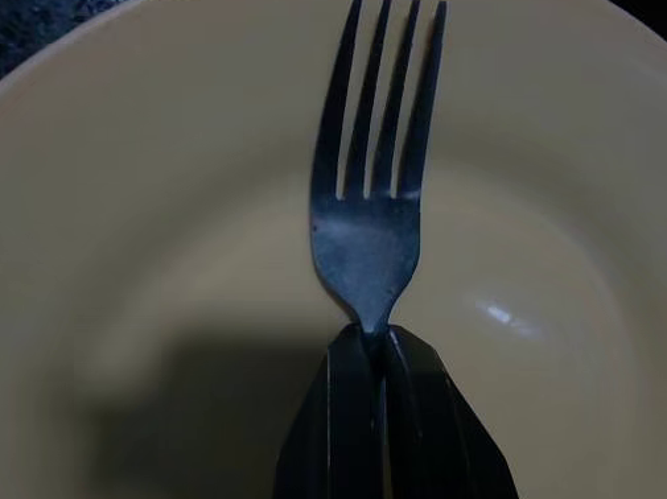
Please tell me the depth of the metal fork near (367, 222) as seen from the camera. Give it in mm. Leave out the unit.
107
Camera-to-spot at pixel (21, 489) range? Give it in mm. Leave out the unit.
97
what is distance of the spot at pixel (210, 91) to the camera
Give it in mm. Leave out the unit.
97
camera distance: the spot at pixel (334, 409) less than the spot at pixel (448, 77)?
yes
